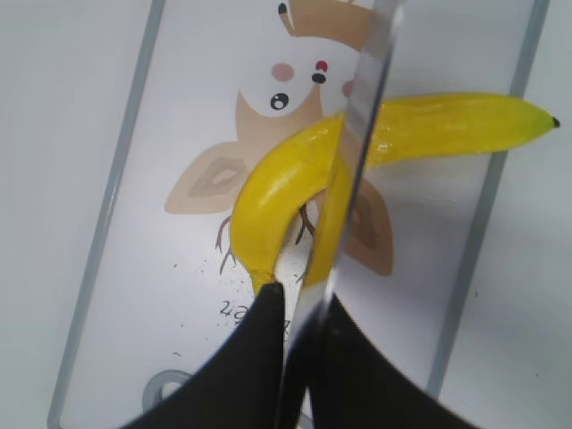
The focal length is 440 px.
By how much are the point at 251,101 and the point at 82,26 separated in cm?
11.6

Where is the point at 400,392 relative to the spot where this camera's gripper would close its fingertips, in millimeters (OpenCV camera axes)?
(16, -2, -49)

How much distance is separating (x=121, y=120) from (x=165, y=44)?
5.4 centimetres

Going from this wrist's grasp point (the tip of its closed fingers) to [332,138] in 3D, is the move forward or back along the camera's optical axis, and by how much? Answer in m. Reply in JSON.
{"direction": "forward", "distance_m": 0.107}

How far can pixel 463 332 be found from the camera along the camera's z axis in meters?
0.261

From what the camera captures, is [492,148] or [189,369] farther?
[189,369]

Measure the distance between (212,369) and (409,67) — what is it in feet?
0.733

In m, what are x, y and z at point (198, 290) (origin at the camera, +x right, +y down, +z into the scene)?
(-0.055, 0.054, 0.269)

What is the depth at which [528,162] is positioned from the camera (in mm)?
254

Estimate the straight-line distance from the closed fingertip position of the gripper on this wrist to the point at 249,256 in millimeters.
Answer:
124

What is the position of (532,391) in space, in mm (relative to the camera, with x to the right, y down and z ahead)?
(143, 111, 259)

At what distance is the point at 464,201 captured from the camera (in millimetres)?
253

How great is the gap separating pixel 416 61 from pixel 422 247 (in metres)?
0.108

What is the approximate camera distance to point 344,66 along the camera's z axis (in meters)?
0.257

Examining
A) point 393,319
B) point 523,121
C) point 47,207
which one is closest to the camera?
point 523,121

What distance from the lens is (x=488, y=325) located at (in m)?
0.260

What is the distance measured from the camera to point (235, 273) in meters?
0.267

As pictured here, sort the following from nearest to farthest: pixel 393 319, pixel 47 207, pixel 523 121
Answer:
pixel 523 121, pixel 393 319, pixel 47 207

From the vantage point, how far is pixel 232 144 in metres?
0.265

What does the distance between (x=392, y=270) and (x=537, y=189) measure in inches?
3.72

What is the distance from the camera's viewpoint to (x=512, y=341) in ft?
0.849

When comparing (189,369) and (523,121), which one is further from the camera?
(189,369)

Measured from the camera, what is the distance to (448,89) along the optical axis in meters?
0.254

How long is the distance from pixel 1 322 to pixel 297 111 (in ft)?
0.769

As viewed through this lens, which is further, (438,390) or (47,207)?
(47,207)

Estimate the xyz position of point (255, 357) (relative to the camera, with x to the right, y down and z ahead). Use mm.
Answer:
(-6, 29, 81)

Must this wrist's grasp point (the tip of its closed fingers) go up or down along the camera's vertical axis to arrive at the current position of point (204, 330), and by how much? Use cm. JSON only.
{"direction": "down", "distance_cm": 4.6}
